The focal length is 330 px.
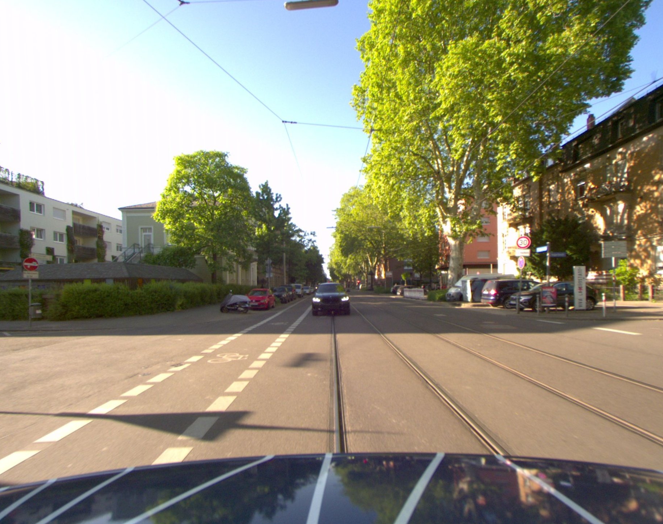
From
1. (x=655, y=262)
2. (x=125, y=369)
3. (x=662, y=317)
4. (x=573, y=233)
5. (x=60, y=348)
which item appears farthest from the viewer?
(x=573, y=233)

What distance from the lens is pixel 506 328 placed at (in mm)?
11959

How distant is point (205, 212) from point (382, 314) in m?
18.4

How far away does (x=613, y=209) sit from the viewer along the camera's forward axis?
2698 cm

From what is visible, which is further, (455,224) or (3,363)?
(455,224)

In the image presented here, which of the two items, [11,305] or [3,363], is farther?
[11,305]

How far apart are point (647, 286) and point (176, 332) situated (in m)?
30.5

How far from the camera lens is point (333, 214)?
6350 cm

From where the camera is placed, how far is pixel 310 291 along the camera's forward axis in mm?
60962

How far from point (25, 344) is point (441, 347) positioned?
12.7m

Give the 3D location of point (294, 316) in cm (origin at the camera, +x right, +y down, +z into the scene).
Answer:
(-205, 303, 1807)

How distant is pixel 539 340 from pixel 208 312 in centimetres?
1682

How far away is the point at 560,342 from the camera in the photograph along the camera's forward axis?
888cm

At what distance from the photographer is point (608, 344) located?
27.6 ft

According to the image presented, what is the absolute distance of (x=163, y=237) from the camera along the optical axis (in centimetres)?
3503

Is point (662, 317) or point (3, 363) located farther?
point (662, 317)

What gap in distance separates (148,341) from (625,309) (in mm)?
22091

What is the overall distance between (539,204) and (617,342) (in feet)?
105

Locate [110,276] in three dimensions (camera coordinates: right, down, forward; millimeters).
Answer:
(-11928, 810, 17776)

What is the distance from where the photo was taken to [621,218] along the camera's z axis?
26232 mm

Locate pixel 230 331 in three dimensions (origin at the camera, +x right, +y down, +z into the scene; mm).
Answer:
(-3863, 2678, 12451)

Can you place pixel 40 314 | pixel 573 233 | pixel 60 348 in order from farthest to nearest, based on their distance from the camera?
1. pixel 573 233
2. pixel 40 314
3. pixel 60 348

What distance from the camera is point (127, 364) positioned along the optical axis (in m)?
7.31
